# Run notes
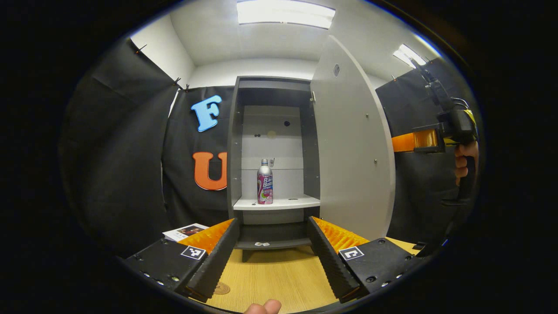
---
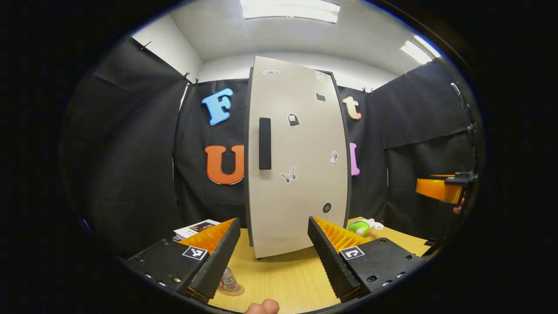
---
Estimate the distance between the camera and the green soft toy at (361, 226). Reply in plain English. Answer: Roughly 0.491 m.
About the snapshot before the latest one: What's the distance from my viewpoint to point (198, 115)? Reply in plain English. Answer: 0.948 m.
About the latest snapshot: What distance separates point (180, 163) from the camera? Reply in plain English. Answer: That's 0.791 m.
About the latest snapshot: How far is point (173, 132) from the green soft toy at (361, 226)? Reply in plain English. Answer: They're about 1.309 m apart.
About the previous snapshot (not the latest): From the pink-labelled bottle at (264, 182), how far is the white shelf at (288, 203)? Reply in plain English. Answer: Best guess: 0.131 m.
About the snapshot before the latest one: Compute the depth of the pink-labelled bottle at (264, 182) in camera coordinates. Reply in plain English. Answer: Close to 0.504 m.
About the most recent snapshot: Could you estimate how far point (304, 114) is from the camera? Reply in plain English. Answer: Maybe 0.392 m.
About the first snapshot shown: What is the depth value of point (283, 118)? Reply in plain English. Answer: About 0.820 m from the camera.
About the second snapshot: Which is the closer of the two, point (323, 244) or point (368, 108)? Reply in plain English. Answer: Point (323, 244).
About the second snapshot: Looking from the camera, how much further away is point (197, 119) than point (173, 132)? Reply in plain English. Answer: Point (197, 119) is farther by 0.131 m.
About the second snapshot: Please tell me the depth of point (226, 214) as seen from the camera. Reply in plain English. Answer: 0.793 m.
